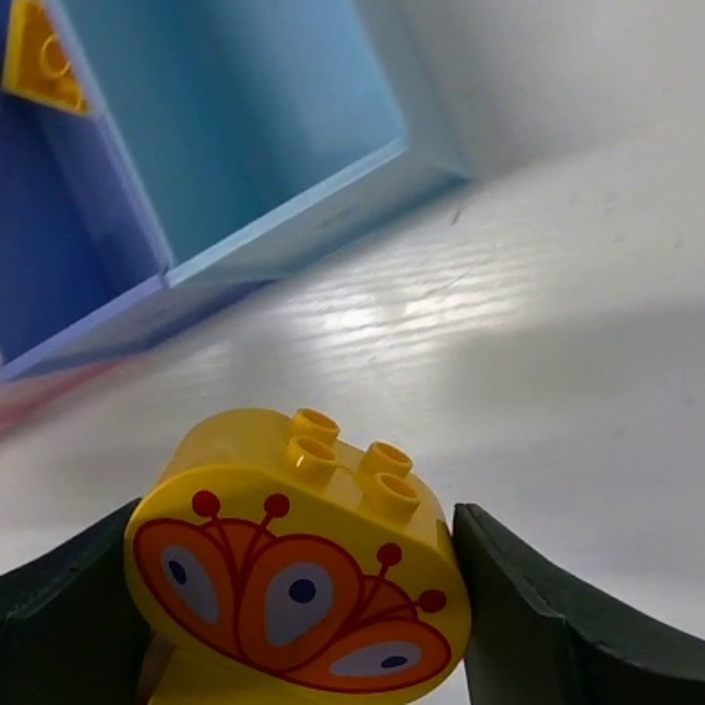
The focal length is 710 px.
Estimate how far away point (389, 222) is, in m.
0.24
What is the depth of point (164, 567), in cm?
11.9
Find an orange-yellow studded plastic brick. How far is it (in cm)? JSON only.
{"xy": [290, 553], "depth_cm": 11.5}
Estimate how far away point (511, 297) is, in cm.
22.8
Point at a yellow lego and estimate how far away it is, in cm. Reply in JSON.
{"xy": [38, 71], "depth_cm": 24.9}
